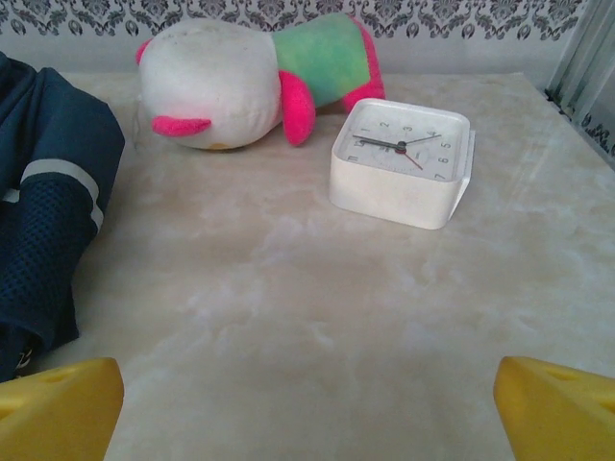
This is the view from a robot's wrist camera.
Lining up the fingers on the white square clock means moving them 6.3 cm to the right and 0.7 cm up.
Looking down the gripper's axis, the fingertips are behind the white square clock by 17.9 cm.
